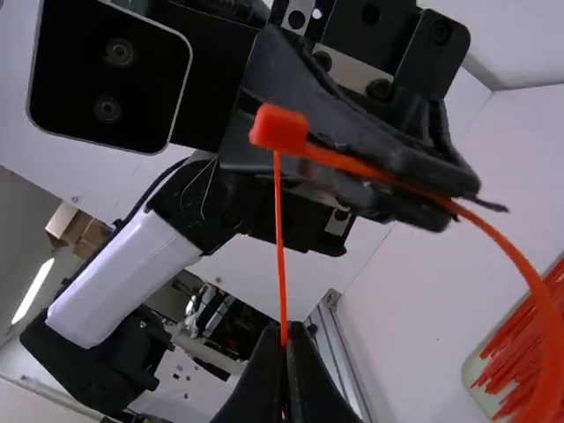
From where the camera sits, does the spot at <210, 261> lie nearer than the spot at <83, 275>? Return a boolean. False
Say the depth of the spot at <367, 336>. The spot at <367, 336> sits about 721 mm away.
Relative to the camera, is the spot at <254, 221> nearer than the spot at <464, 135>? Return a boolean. True
